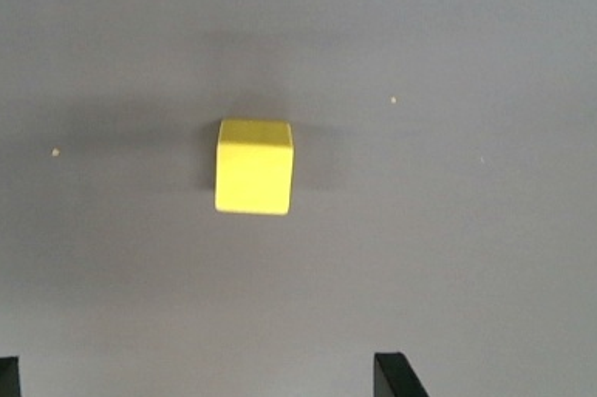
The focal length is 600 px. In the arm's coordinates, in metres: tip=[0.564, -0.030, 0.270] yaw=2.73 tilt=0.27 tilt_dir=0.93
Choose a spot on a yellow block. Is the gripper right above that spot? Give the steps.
Yellow block: pixel (255, 145)
Going straight down, the gripper lands at: (241, 86)
Gap right in the image ≈ 0.011 m
Gap up in the image ≈ -0.027 m
Image right, in the arm's axes = (cos(yaw), sin(yaw)) = (cos(2.73), sin(2.73)) = (-0.916, 0.400)
Image up, in the arm's axes = (-sin(yaw), cos(yaw)) = (-0.400, -0.916)
Move = gap right × image right + gap up × image up = 0.011 × (-0.916, 0.400) + (-0.027) × (-0.400, -0.916) = (0.001, 0.029) m
Goal = tip + move = (0.564, -0.030) + (0.001, 0.029) = (0.565, -0.001) m
Length of the move = √(0.001² + 0.029²) = 0.029 m
Lined up (within 0.02 m)? 0.029 ≥ 0.02, so no
